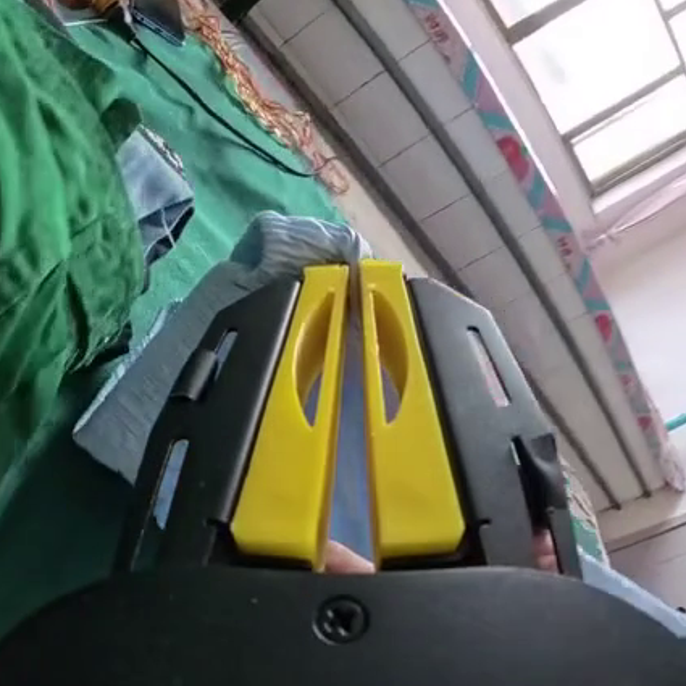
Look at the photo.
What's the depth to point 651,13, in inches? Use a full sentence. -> The estimated depth of point 651,13 from the camera is 137.6 inches.
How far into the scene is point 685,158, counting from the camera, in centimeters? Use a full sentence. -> Point 685,158 appears at a camera distance of 434.5 centimeters.
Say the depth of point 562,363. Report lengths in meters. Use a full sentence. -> From the viewpoint of this photo, point 562,363 is 2.697 meters away.
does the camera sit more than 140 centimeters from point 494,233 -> Yes
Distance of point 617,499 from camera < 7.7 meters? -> Yes
